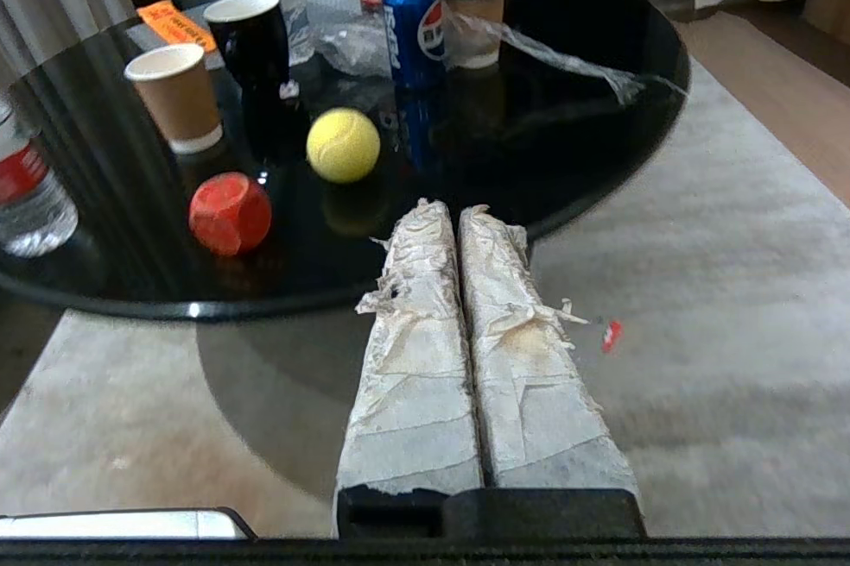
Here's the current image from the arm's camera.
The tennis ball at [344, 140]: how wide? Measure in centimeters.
Roughly 6.6 cm
